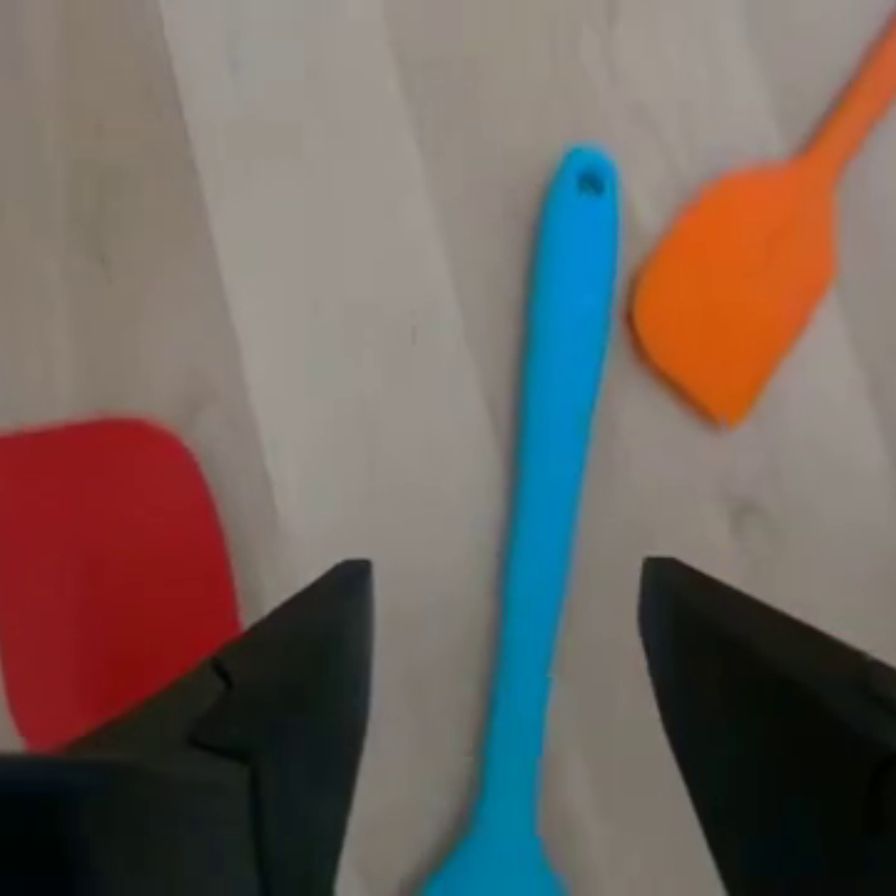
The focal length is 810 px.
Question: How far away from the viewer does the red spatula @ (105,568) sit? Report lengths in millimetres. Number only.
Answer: 138

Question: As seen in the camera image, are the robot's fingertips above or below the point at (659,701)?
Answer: above

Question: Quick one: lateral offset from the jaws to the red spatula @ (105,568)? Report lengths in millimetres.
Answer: left by 65

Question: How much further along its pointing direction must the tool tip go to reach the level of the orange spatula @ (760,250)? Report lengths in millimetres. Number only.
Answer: 95

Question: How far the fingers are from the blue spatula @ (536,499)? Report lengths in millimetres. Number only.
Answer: 52

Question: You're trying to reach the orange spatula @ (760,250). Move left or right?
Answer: right

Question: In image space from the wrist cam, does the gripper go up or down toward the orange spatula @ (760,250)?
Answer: up

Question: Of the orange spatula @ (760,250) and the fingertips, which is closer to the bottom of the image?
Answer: the fingertips

